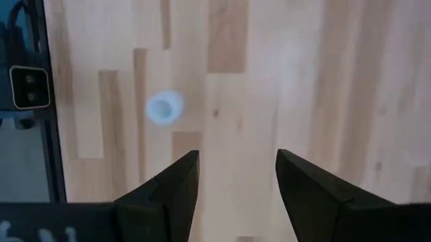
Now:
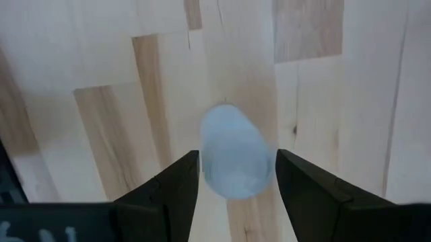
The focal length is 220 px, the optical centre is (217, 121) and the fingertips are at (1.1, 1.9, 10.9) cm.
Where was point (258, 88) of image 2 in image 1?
[197, 85]
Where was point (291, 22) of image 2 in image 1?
[217, 52]
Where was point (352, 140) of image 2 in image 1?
[250, 126]
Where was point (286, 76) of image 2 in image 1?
[213, 82]
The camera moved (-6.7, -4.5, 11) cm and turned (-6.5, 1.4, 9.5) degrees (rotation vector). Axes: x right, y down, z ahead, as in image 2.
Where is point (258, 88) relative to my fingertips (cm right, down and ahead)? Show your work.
Match in image 1: (197, 85)
Lens distortion: small
Corrected for the turn = (197, 85) rotated by (6.5, -1.4, -9.5) degrees = (183, 63)
Disparity in x = 183 - 258 = -75 px
Pixels from centre = 183 - 217 = -34 px
Depth = (focal length * move right - pixels from centre * move ahead) / disparity = (220 * (-6.7) - (-34) * 11) / (-75) = (-1474 - (-374)) / (-75) = -1100 / (-75) = 14.7 cm
Right of the camera = (x - centre x) * depth / focal length = (258 - 217) * 14.7 / 220 = 2.7 cm
Down from the camera = (y - centre y) * depth / focal length = (88 - 121) * 14.7 / 220 = -2.2 cm
From the fingertips = (right, down, depth) - fingertips = (2.7, -2.2, 14.7) - (1.1, 1.9, 10.9) = (1.6, -4.1, 3.8) cm
Between the fingers? no
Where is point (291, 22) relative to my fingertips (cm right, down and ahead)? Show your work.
Match in image 1: (217, 52)
Lens distortion: small
Corrected for the turn = (217, 52) rotated by (6.5, -1.4, -9.5) degrees = (197, 25)
Disparity in x = 197 - 291 = -94 px
Pixels from centre = 197 - 217 = -20 px
Depth = (focal length * move right - pixels from centre * move ahead) / disparity = (220 * (-6.7) - (-20) * 11) / (-94) = (-1474 - (-220)) / (-94) = -1254 / (-94) = 13.3 cm
Right of the camera = (x - centre x) * depth / focal length = (291 - 217) * 13.3 / 220 = 4.5 cm
Down from the camera = (y - centre y) * depth / focal length = (22 - 121) * 13.3 / 220 = -6.0 cm
From the fingertips = (right, down, depth) - fingertips = (4.5, -6.0, 13.3) - (1.1, 1.9, 10.9) = (3.4, -7.9, 2.4) cm
Between the fingers? no
